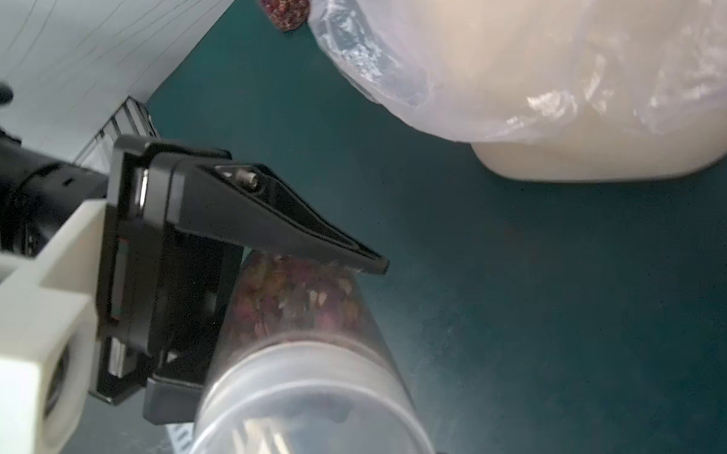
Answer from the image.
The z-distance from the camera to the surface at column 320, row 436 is 0.085 metres.
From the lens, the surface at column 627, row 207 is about 0.351 metres away.
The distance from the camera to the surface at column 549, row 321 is 0.342 metres.
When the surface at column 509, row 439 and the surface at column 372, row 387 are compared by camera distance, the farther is the surface at column 509, row 439.
